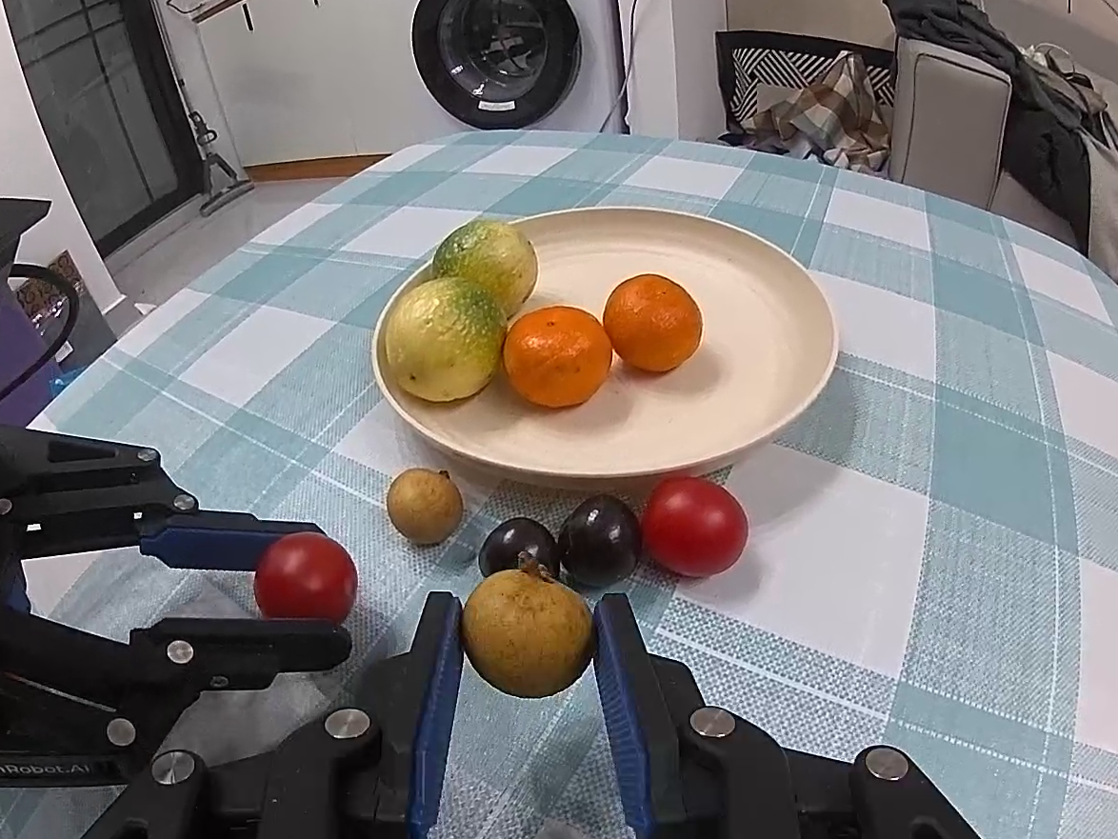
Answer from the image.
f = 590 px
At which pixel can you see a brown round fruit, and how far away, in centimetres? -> (526, 639), 11.3 cm
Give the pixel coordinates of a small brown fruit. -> (423, 505)
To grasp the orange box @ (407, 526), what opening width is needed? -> There isn't an orange box in this view.
